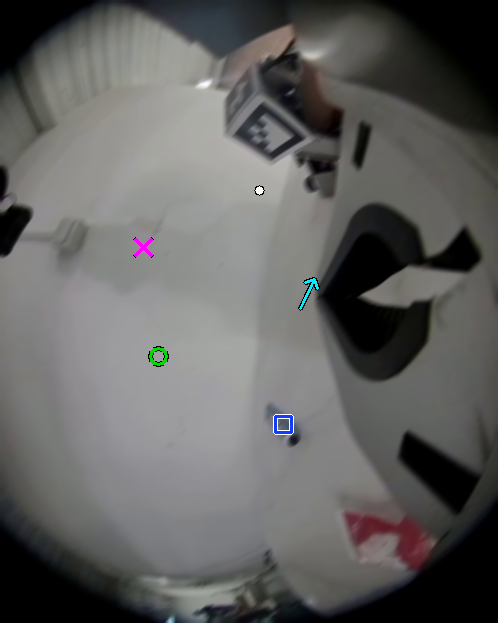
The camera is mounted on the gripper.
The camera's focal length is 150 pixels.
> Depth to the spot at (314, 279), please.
21.8 centimeters
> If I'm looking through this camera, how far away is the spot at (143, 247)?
30.6 centimeters
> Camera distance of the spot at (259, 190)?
42.1 centimeters
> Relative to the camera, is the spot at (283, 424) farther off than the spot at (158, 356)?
No
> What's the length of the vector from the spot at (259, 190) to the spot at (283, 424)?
63.0 centimeters
